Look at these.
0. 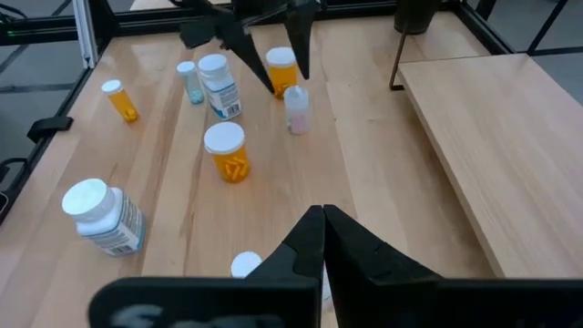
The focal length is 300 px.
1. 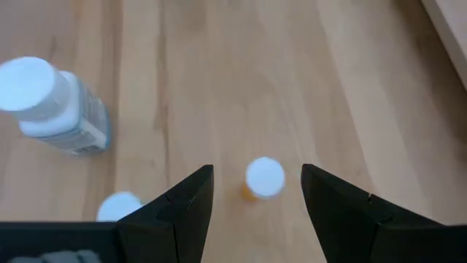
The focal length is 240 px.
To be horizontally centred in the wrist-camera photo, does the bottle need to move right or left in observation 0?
right

